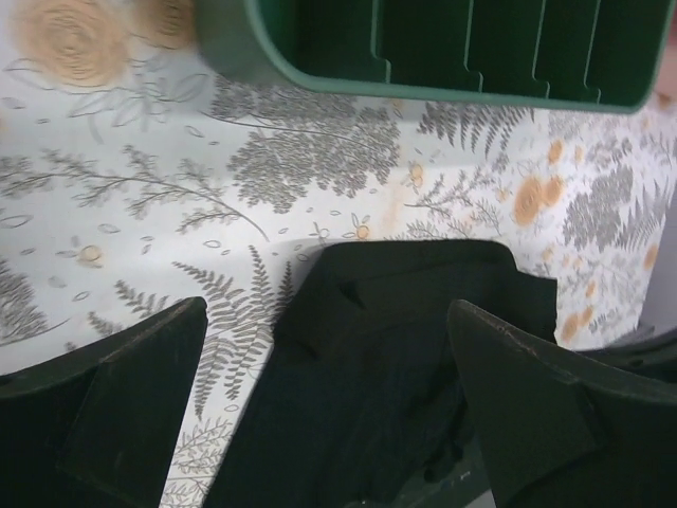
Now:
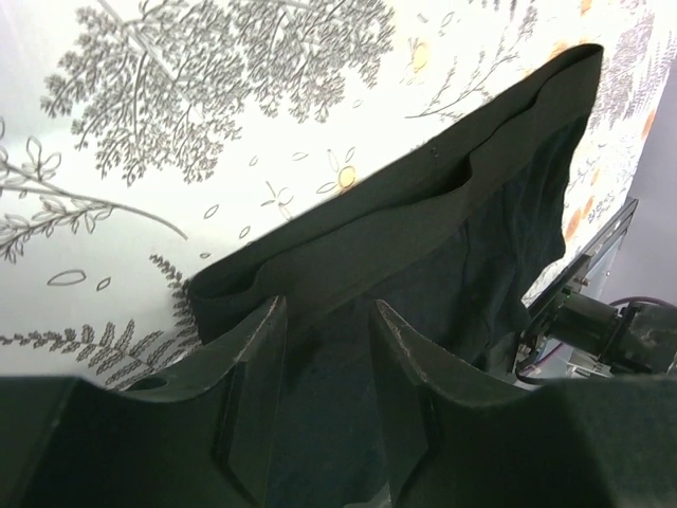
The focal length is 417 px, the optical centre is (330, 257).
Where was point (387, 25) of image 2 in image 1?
[395, 153]
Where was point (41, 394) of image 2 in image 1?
on the gripper
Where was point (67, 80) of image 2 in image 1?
[238, 157]
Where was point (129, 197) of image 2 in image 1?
[248, 213]
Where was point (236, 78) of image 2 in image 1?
[308, 167]
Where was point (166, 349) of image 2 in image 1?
[243, 302]
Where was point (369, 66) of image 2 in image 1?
[382, 172]
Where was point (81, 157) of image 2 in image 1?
[234, 190]
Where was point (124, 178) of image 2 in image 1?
[247, 203]
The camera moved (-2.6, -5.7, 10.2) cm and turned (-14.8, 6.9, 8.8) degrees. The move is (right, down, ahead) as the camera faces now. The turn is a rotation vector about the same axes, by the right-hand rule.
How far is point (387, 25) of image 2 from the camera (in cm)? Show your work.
Match in image 1: (395, 153)
Lens distortion: small
Without the rotation = (395, 153) rotated by (14.8, -6.9, -8.8) degrees = (321, 24)
Shift in x = 321 - 387 = -66 px
Pixels from centre = 321 - 330 = -9 px
Depth = (focal length × move right - pixels from centre × move ahead) / shift = (417 × (-2.6) - (-9) × 10.2) / (-66) = (-1084.2 - (-91.8)) / (-66) = -992.4 / (-66) = 15.0 cm
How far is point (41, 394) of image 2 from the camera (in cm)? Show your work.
Match in image 1: it moves with the camera, so can't triangulate
Depth by eye ≈ 3.3 cm
